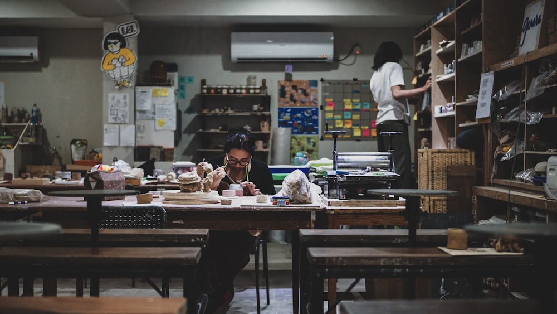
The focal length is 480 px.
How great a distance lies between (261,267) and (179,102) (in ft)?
13.1

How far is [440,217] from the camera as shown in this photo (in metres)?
5.09

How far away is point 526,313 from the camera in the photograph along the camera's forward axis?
1.50m

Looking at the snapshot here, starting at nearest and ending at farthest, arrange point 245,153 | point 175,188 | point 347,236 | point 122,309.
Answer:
point 122,309 → point 347,236 → point 245,153 → point 175,188

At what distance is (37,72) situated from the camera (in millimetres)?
8109

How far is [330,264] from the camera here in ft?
6.46

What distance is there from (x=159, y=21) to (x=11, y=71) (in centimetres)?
273

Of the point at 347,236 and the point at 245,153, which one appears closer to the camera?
the point at 347,236

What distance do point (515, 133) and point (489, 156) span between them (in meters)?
0.36

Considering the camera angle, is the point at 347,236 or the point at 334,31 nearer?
the point at 347,236

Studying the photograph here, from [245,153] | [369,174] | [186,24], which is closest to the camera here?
[369,174]

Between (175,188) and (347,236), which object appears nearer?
(347,236)

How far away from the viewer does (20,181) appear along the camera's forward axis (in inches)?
197

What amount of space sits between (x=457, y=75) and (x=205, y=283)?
3.91 meters

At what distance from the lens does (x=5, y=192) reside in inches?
128

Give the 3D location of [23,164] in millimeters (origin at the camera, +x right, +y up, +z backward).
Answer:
(-4094, -125, -7734)

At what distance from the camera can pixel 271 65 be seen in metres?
7.97

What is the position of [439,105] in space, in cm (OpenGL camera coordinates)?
(214, 68, -640)

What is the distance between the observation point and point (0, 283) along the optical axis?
413 cm

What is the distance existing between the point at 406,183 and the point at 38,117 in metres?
6.19

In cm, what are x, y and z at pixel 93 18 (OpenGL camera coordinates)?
(-280, 209, -729)

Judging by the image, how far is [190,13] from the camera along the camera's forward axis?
23.5 ft

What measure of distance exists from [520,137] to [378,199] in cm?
185
